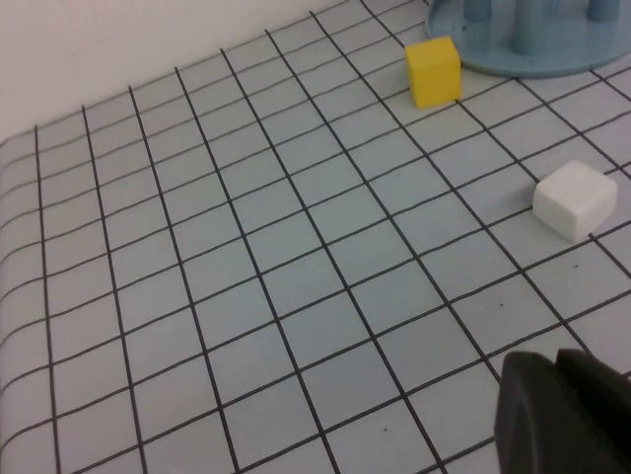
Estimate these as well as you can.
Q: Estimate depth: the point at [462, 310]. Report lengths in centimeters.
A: 37.2 centimeters.
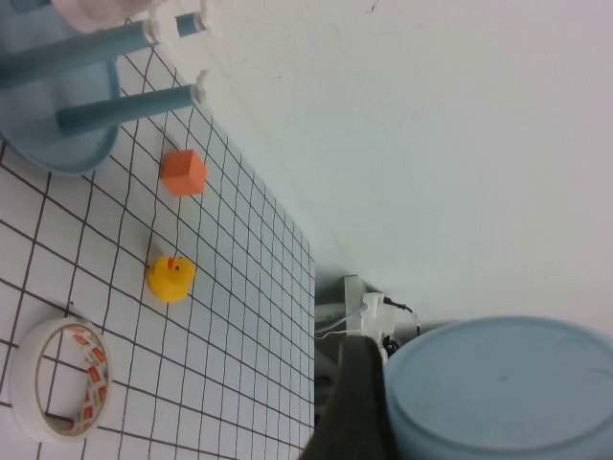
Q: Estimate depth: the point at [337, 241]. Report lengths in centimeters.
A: 111.5 centimeters.
